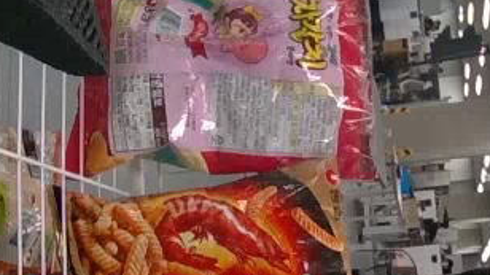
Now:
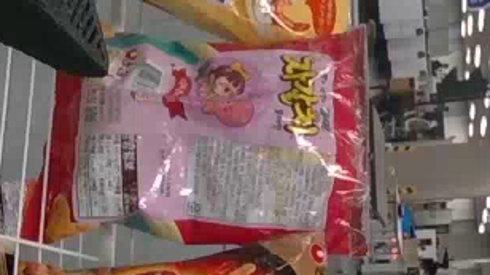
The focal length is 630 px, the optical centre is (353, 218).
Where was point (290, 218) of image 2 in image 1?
[305, 146]
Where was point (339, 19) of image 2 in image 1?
out of view
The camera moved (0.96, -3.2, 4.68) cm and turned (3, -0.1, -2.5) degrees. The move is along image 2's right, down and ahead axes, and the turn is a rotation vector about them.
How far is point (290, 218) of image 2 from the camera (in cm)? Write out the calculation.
In image 1: (305, 146)
Lens distortion: small
With the camera's turn undone = (305, 146) rotated by (-3, 0.1, 2.5) degrees = (309, 177)
Parallax in y = 177 − 218 = -41 px
Pixels from centre = 177 − 218 = -41 px
Depth = (focal length × move down − pixels from centre × move ahead) ÷ parallax = (630 × (-3.2) − (-41) × 4.68) ÷ (-41) = (-2016 − (-191.88)) ÷ (-41) = -1824.12 ÷ (-41) = 44.5 cm
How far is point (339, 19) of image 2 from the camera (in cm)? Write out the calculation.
In image 1: out of view, so can't triangulate
Depth by eye ≈ 52.3 cm
